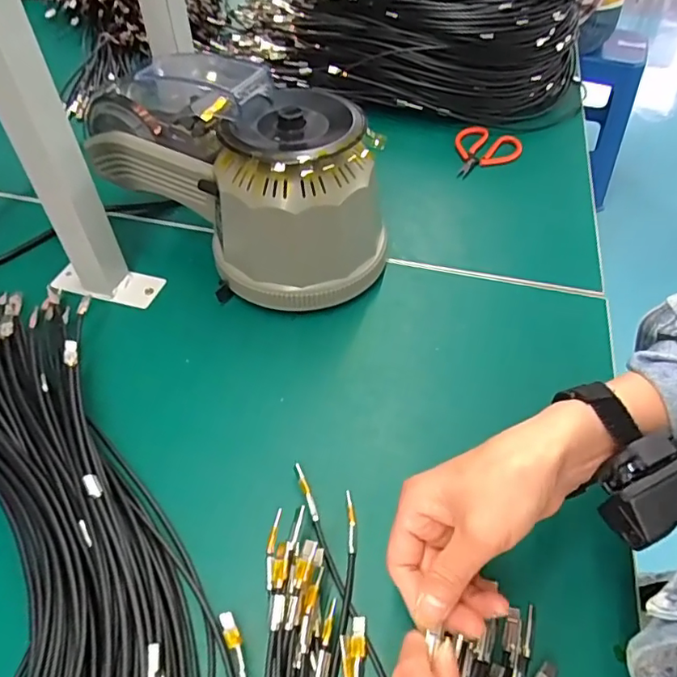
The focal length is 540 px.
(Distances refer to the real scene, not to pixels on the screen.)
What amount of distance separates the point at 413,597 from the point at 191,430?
209mm

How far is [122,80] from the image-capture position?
0.779 meters

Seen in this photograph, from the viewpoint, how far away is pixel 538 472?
27.2cm

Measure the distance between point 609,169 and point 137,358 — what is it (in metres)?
1.957

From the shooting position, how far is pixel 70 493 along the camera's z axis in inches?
13.78

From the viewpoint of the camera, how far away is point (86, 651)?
0.295 meters

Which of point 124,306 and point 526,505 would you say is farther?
point 124,306

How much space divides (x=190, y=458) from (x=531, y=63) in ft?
2.122

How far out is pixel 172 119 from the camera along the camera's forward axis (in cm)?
50.9

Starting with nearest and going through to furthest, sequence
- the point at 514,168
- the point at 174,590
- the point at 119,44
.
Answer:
the point at 174,590, the point at 514,168, the point at 119,44

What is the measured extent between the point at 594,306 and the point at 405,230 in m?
0.203

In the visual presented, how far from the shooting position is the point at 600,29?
58.50 inches

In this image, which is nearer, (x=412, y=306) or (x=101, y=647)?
(x=101, y=647)

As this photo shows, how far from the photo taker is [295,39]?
0.720 m

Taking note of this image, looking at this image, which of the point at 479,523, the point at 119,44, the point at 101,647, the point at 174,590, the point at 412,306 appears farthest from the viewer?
the point at 119,44

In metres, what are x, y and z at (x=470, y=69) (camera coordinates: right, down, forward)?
(0.172, -0.349, 0.674)

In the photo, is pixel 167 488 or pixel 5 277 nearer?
pixel 167 488

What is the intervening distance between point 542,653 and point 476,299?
283 mm

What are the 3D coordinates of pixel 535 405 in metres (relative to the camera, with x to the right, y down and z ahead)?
(0.162, 0.055, 0.431)

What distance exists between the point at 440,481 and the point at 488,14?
0.614 meters

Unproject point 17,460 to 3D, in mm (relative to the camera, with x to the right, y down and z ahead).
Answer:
(-209, 79, 368)

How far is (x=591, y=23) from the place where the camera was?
1432 mm

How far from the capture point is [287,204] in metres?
0.413
